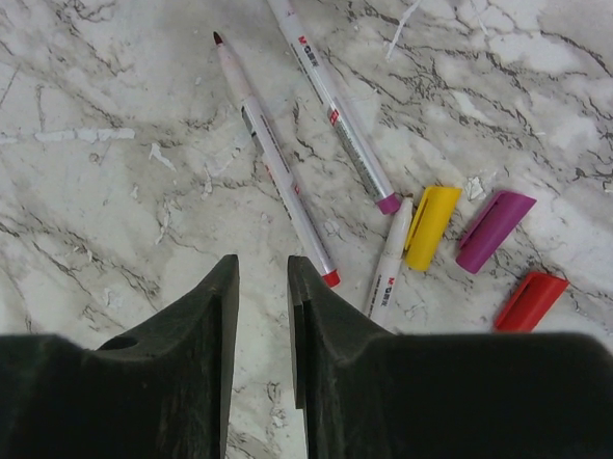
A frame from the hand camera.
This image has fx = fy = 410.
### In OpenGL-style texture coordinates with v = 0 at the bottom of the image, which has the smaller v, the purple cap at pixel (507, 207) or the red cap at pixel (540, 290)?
The red cap.

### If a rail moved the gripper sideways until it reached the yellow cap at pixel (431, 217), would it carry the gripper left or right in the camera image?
Right.

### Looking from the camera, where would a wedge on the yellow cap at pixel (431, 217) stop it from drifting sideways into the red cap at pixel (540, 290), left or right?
Right.

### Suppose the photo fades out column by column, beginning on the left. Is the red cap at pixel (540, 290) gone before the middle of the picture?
No.

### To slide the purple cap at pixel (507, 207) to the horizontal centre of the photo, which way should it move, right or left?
Left.

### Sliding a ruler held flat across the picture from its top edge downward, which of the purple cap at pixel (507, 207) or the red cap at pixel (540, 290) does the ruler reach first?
The purple cap.

